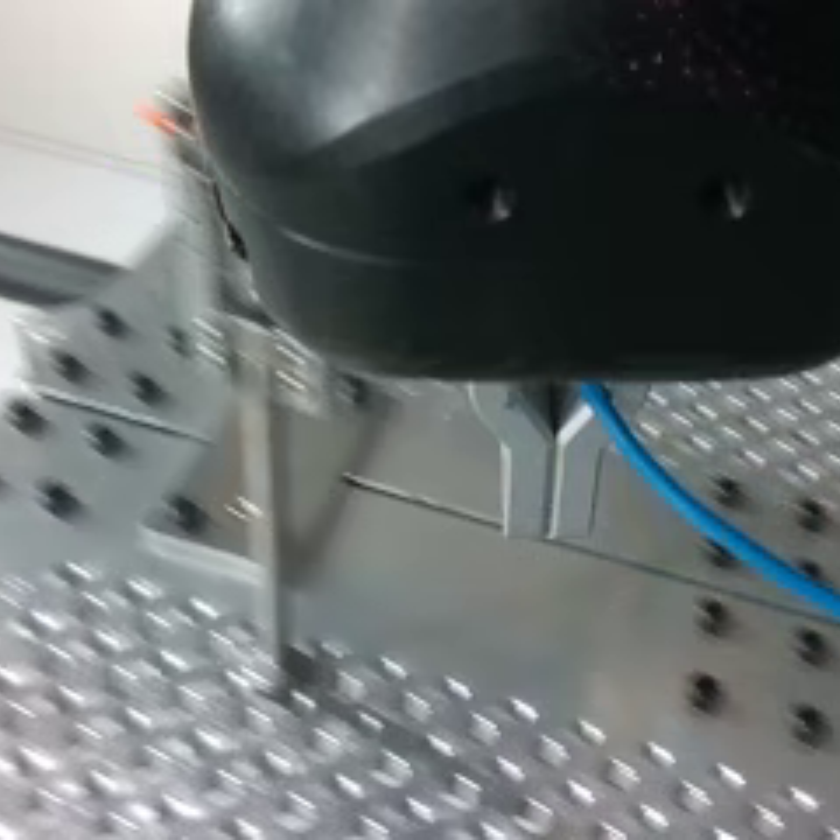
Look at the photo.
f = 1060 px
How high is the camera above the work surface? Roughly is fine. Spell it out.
Twenty-six centimetres.

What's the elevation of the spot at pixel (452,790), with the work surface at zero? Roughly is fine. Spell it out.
Zero centimetres.

